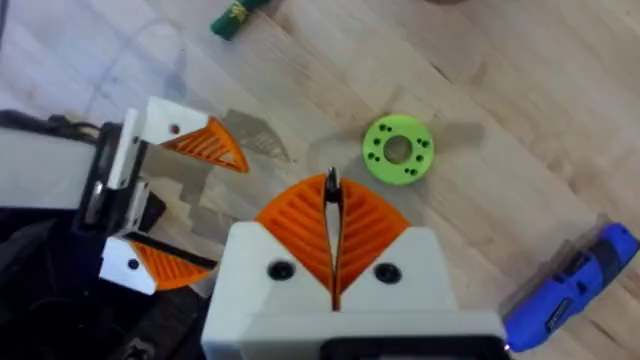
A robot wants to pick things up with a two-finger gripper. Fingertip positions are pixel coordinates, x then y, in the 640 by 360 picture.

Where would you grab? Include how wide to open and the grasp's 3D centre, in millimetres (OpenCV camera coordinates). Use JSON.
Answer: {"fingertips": [[392, 148], [423, 182]], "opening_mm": 60, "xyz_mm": [109, -12, 476]}

